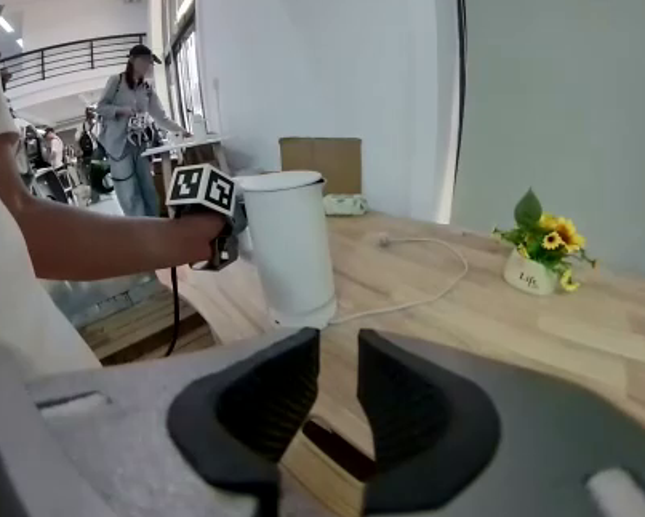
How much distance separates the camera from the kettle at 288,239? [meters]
About 0.355 meters.

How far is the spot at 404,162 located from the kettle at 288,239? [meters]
About 0.717 meters.

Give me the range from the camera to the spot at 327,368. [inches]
About 15.1 inches.

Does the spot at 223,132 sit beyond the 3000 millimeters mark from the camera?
No.

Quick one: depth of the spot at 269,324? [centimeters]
About 47.5 centimeters.

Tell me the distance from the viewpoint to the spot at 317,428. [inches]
About 12.0 inches.

